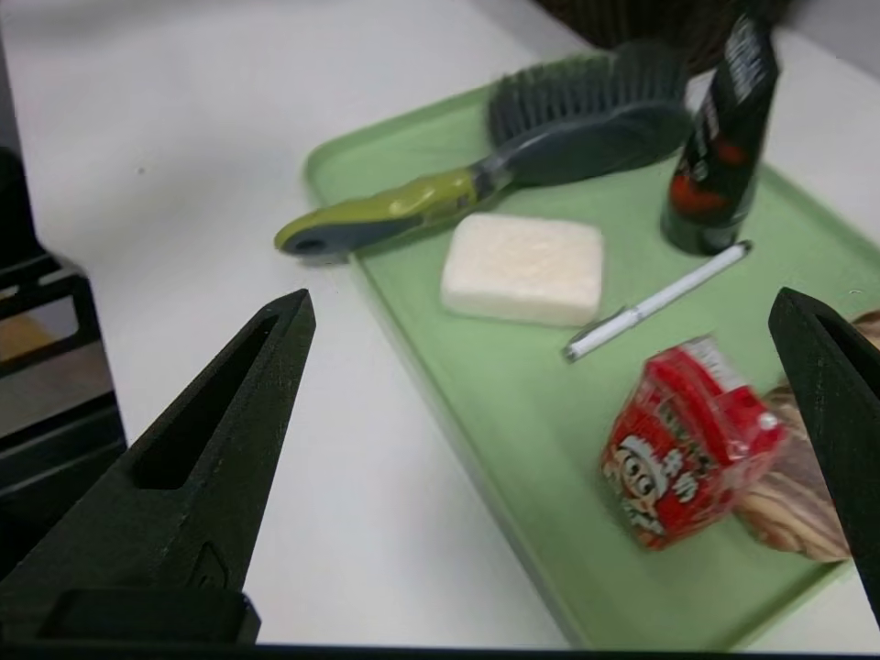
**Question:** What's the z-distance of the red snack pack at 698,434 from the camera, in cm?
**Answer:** 19.5 cm.

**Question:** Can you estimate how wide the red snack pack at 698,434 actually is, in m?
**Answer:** 0.053 m.

